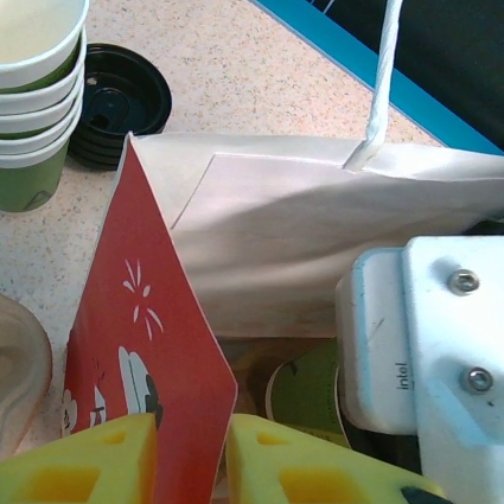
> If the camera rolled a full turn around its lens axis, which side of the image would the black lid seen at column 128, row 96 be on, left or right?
left
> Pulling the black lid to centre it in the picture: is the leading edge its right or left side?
right
